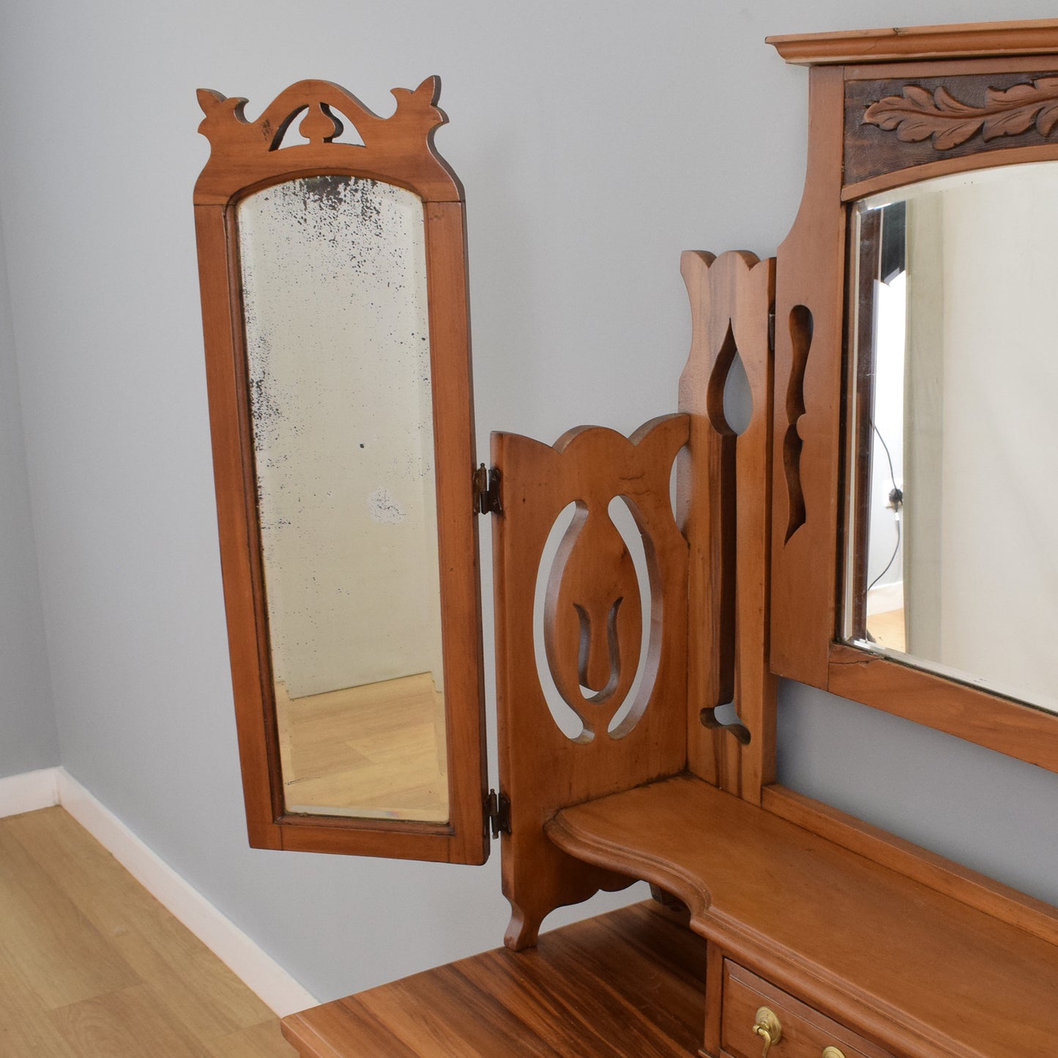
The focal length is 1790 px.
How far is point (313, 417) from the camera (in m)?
1.674
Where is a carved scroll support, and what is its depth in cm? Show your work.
Pixel: (728, 522)
Endpoints: (724, 255), (736, 793)
Size in the image = sqrt((736 - 724)^2 + (793 - 255)^2) = 538 px
Actual size: about 49.0 cm
Distance from the camera = focal length * actual size / size in the image = 1790 * 49.0 / 538 = 163.0 cm
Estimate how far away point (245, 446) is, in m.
1.678
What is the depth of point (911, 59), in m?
1.410
